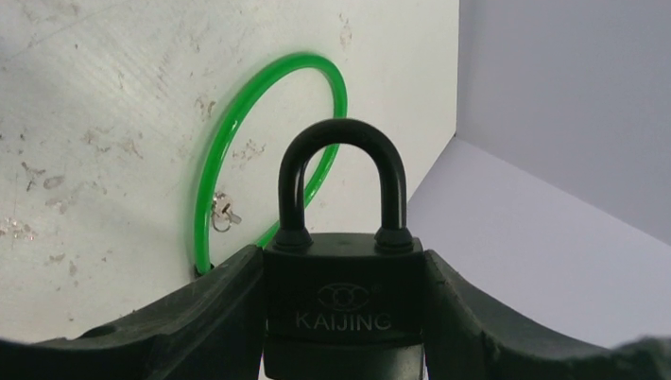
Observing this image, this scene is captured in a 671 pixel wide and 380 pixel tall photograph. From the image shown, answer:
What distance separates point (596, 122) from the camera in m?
0.610

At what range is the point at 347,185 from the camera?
1.846ft

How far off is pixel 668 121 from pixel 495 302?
604 millimetres

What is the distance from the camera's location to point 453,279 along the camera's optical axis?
0.107 m

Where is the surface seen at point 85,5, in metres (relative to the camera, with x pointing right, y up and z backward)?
(-0.121, 0.089, -0.207)

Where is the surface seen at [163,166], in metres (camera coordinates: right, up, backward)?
(-0.121, 0.016, -0.294)

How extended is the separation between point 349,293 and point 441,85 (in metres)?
0.593

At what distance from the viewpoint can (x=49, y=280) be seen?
0.871ft

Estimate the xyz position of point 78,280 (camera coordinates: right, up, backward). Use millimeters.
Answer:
(-174, -62, -282)

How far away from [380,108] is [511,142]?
1.359 ft

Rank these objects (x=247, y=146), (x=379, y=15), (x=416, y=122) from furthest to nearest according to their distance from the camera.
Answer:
(x=416, y=122)
(x=379, y=15)
(x=247, y=146)

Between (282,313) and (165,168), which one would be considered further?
(165,168)

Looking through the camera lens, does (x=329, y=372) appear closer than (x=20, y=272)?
Yes

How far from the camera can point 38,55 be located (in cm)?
20.2

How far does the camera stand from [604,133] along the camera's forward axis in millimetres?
620

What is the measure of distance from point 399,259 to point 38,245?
0.754 feet

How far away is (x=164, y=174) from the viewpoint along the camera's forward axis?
0.298 metres

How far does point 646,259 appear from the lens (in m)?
0.755

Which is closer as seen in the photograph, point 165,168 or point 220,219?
point 165,168

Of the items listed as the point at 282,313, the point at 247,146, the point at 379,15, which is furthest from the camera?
the point at 379,15

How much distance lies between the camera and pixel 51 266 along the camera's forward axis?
0.857 feet

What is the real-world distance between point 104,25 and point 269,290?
17.4 cm

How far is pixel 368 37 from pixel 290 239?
13.24 inches
